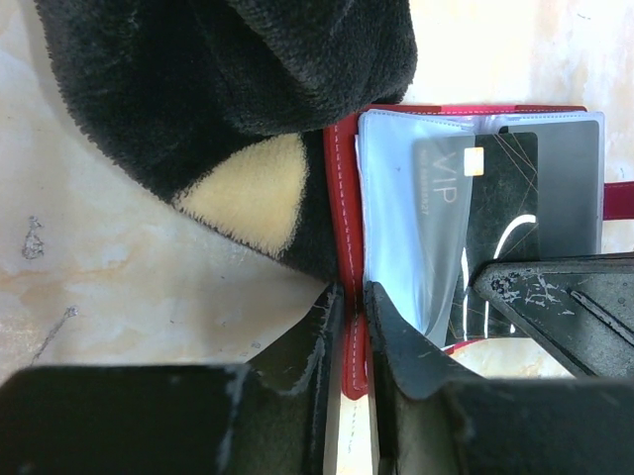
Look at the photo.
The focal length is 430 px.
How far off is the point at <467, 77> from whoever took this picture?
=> 174 millimetres.
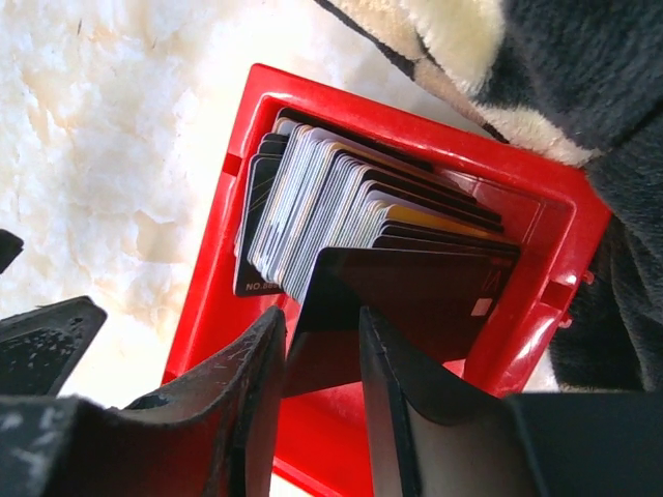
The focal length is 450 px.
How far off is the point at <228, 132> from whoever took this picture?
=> 242 millimetres.
